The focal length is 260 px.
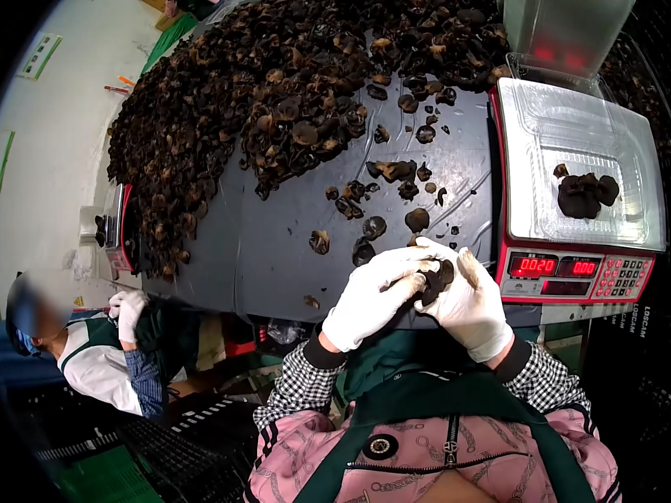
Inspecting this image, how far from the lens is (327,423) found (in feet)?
0.921

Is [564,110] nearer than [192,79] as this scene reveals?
Yes

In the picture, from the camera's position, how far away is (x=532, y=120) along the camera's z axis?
8.47 inches

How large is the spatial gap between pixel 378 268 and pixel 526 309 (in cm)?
24.7

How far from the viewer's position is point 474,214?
1.123ft

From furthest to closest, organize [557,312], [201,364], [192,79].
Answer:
[201,364], [192,79], [557,312]

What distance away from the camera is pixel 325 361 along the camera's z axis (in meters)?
0.315

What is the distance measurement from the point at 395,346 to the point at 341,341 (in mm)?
187

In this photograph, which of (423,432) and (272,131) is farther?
(272,131)

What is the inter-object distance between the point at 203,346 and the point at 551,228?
108.6 cm

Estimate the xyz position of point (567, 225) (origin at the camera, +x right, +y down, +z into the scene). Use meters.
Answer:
(0.260, -0.029, 0.201)

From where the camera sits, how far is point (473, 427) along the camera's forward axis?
6.96 inches

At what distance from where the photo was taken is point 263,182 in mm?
461

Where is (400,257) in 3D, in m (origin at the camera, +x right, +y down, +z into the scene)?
(0.077, 0.007, 0.300)

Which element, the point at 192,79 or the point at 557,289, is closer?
the point at 557,289

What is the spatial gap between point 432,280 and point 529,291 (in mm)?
155

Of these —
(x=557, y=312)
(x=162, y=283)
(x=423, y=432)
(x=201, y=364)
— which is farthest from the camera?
(x=201, y=364)

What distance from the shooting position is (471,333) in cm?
26.7

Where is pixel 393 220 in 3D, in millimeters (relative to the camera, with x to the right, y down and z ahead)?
(90, -48, 390)

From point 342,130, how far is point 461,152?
0.196 meters

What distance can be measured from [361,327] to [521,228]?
0.701ft

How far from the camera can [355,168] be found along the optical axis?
0.417 m

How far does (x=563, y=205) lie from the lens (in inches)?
7.90
